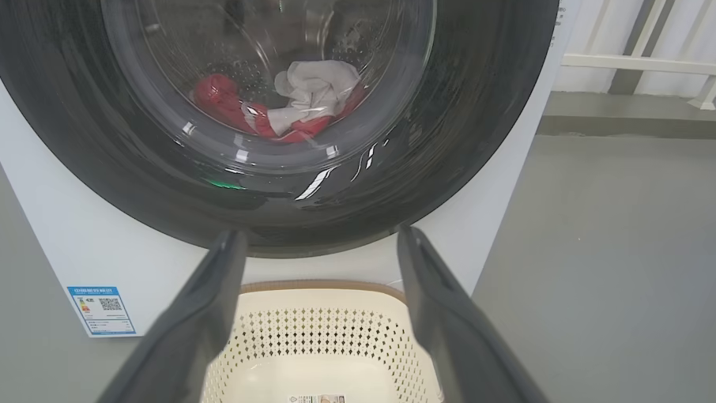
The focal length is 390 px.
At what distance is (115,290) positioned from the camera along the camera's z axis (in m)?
0.515

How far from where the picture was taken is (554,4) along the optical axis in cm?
31.7

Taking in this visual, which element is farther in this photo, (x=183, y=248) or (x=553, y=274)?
(x=553, y=274)

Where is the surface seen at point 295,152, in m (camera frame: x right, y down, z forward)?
(-0.075, -0.058, 0.457)

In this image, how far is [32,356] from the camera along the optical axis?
0.548m

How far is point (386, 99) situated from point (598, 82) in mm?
1349

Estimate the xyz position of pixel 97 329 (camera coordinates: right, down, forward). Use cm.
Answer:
(-40.0, 19.9, 56.5)

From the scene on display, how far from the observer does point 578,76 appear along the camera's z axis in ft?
4.651

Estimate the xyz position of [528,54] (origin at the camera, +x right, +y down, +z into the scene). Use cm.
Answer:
(14.7, -12.7, 34.2)

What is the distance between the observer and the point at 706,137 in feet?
4.158

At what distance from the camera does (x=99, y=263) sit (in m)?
0.479

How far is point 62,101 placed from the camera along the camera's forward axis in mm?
310

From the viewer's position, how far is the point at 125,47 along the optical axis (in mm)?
340

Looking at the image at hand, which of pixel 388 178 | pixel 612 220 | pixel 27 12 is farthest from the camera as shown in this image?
pixel 612 220

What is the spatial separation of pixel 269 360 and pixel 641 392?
544 millimetres

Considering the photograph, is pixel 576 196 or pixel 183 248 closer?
pixel 183 248

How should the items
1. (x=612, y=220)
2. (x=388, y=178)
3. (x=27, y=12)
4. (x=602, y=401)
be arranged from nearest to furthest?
(x=27, y=12)
(x=388, y=178)
(x=602, y=401)
(x=612, y=220)

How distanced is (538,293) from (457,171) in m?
0.445

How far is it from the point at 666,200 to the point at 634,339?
494 mm

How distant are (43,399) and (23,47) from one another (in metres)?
0.495

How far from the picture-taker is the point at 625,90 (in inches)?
56.44

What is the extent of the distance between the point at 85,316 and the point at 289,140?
407 millimetres
